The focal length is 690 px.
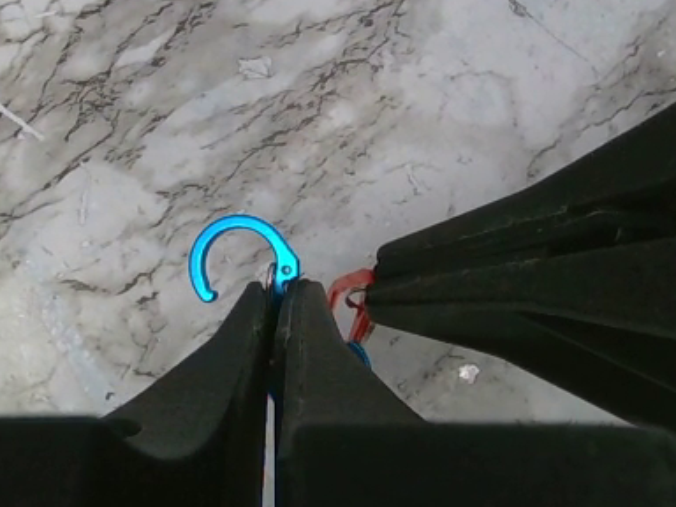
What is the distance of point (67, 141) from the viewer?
21.3 centimetres

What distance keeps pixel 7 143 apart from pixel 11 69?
0.02 meters

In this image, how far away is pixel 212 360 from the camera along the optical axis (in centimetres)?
9.9

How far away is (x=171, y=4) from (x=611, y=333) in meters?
0.17

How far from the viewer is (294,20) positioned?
0.23 meters

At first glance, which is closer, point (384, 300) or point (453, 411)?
point (384, 300)

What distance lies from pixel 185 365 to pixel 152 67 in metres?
0.15

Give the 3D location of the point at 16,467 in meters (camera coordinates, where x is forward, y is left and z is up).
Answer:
(0.032, 0.015, -0.010)

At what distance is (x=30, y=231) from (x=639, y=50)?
0.733ft

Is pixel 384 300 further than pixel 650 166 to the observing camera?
Yes

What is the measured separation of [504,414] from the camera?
232 millimetres

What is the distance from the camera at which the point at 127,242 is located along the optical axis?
0.21m

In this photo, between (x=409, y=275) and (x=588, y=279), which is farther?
(x=409, y=275)

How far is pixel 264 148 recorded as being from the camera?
225 mm

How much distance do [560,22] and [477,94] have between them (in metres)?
0.04

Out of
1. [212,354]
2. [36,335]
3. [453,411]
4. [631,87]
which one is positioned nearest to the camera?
[212,354]

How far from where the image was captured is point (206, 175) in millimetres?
220

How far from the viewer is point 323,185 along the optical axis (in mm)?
228

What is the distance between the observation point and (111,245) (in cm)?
21.3

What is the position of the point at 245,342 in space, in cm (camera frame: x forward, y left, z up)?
(10.5, 1.4, -1.3)

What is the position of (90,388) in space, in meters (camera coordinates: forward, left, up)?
(0.208, 0.075, -0.040)

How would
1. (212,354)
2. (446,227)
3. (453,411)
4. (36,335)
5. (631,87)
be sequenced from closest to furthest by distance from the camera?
1. (212,354)
2. (446,227)
3. (36,335)
4. (453,411)
5. (631,87)

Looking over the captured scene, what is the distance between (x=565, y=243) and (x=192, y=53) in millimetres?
154
